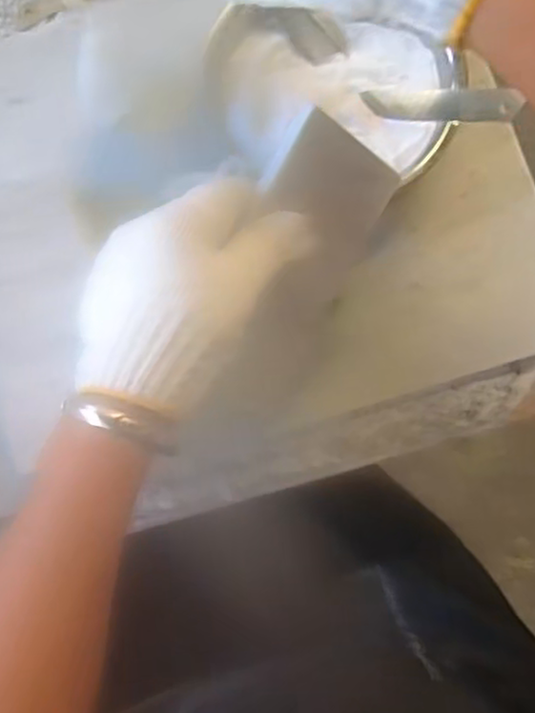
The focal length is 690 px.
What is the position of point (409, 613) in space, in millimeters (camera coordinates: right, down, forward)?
(103, 193, 543)

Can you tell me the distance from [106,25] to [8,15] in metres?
0.07

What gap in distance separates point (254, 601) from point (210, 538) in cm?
6.6

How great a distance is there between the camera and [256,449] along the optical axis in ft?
1.43

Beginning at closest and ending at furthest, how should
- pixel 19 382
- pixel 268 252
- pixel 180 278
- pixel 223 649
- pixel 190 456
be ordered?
pixel 180 278 < pixel 268 252 < pixel 19 382 < pixel 190 456 < pixel 223 649

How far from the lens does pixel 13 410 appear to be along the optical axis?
0.36m

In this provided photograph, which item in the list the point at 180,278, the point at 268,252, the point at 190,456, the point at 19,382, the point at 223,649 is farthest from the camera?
the point at 223,649

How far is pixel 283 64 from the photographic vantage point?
16.89 inches

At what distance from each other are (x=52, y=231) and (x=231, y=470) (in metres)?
0.18

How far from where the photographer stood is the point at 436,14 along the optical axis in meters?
0.28

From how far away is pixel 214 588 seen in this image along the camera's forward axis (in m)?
0.62

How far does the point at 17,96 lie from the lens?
44.3 cm

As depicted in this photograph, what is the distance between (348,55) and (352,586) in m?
0.40

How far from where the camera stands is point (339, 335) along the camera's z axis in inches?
16.50

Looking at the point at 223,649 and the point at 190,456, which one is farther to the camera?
the point at 223,649

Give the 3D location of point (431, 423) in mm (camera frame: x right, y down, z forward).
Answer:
(100, 42, 456)

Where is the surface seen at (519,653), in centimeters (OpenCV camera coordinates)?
(16.8, 20.4, 50.8)

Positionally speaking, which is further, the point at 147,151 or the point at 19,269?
the point at 147,151

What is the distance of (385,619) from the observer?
543 mm

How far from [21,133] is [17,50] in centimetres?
6.4

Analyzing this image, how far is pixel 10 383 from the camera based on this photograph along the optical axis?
364mm

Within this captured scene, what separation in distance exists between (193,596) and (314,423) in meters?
0.27

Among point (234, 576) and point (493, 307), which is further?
point (234, 576)
